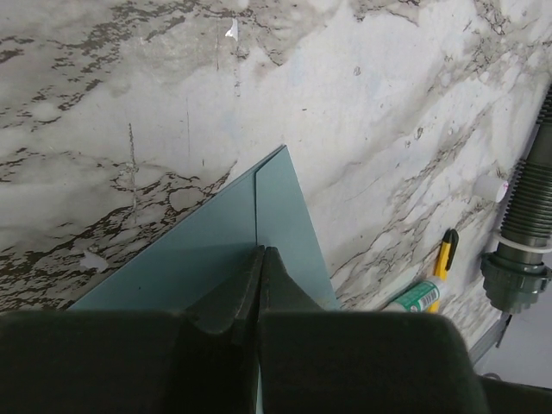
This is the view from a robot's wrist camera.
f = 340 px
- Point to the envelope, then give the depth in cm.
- x=285, y=224, 16 centimeters
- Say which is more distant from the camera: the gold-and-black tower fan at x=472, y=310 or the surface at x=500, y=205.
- I can't tell, because I don't see any gold-and-black tower fan.
